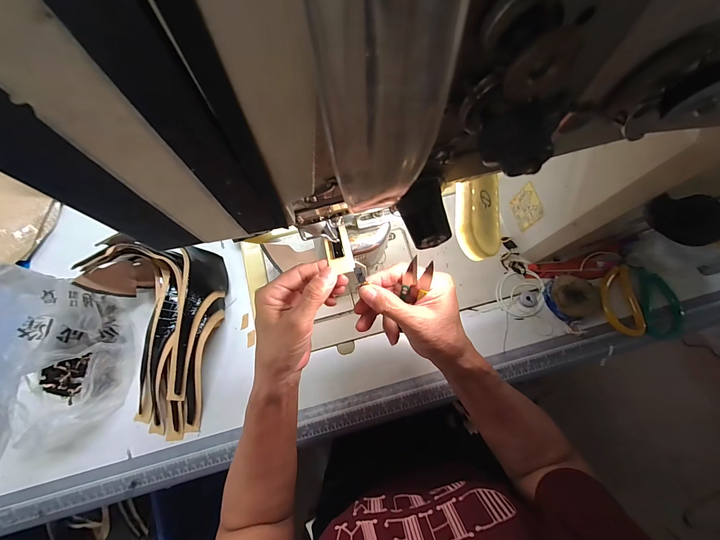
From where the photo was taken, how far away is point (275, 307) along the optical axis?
262mm

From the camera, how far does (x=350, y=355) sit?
42.1cm

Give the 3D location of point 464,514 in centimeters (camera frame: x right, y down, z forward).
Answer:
(9.2, 21.4, 27.0)

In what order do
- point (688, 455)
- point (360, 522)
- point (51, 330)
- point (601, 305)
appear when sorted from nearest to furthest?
point (360, 522)
point (51, 330)
point (601, 305)
point (688, 455)

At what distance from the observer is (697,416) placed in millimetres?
1076

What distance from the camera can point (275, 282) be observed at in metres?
0.27

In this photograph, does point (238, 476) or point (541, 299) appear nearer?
point (238, 476)

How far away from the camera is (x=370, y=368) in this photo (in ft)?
1.37

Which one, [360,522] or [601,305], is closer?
[360,522]

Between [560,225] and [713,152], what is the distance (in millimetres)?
155

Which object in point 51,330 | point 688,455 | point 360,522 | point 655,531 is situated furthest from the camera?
point 688,455

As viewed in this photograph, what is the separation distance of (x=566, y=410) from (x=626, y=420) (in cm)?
29.0

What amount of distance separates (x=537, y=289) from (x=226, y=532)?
1.539 feet

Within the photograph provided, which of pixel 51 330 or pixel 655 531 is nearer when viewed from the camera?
pixel 51 330

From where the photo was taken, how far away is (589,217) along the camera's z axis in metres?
0.32

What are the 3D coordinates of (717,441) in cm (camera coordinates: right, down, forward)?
(120.6, 57.8, 104.1)

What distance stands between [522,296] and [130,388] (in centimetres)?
54.3

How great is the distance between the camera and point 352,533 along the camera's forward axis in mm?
274

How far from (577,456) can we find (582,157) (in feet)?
0.98

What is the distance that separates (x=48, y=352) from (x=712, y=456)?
1.81m

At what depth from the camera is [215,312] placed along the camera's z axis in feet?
1.41

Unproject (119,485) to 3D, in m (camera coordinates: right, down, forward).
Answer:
(-0.292, 0.263, 0.375)

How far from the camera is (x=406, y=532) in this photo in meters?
0.28
